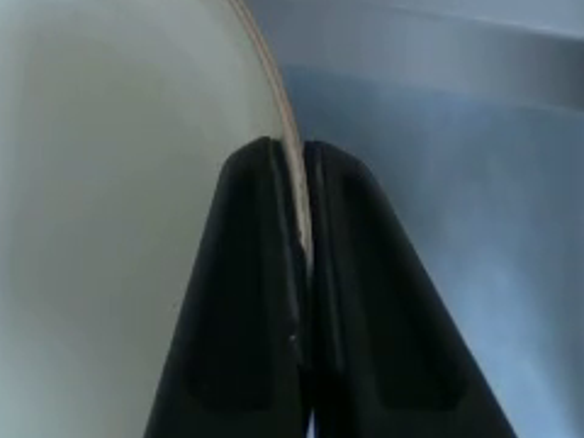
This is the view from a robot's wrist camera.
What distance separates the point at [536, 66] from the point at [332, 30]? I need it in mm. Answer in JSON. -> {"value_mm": 197}
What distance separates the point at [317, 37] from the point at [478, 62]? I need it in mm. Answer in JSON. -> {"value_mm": 157}
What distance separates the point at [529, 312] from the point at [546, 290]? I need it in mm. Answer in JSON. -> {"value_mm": 30}
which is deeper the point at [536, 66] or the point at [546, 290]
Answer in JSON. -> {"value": "point at [546, 290]"}
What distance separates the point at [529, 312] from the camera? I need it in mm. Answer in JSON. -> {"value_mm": 901}
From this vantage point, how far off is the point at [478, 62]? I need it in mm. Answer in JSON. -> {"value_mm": 775}
